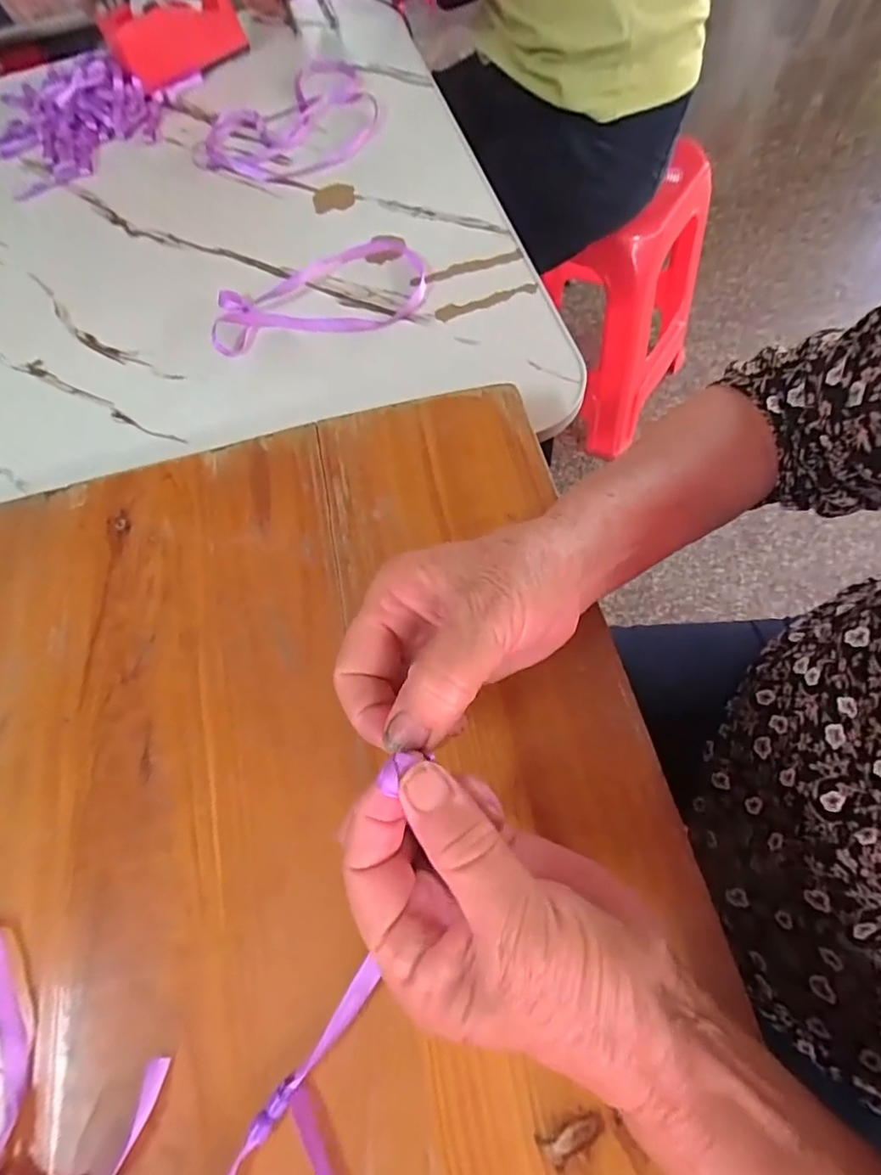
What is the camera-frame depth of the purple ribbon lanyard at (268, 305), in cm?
49.8
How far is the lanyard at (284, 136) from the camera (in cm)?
62.4
